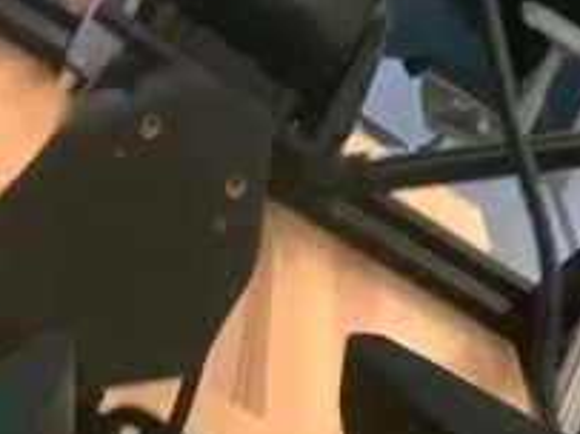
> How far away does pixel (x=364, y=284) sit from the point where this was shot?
Measured from the camera, pixel (x=364, y=284) is 0.698 meters away.
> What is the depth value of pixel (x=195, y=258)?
The camera sees pixel (x=195, y=258) at a depth of 0.219 meters.
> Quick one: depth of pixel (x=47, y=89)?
The distance between the camera and pixel (x=47, y=89) comes out to 0.619 meters.
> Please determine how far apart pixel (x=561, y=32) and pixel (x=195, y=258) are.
Taking depth into account, pixel (x=561, y=32) and pixel (x=195, y=258) are 2.097 meters apart.
